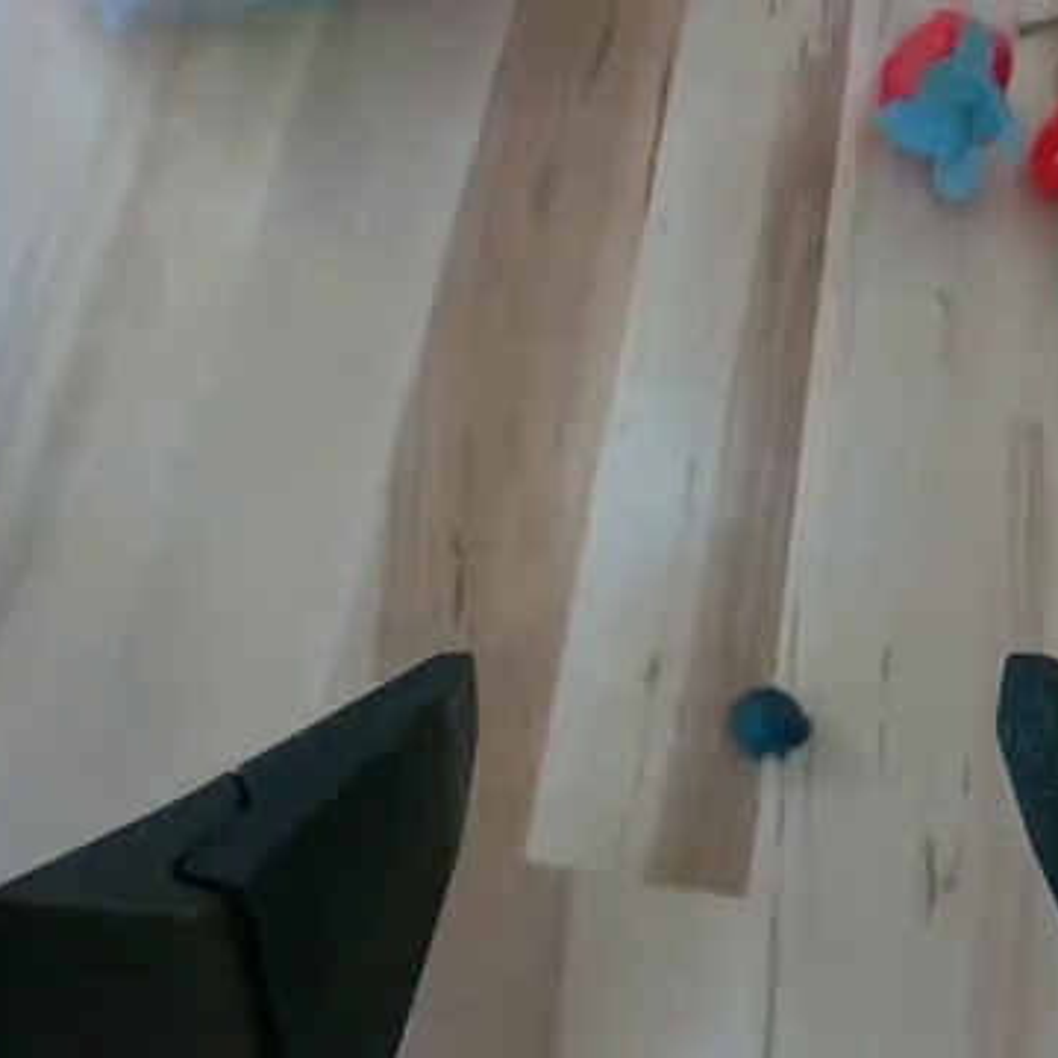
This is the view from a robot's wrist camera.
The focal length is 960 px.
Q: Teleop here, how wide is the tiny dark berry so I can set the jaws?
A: My estimate is 15 millimeters.
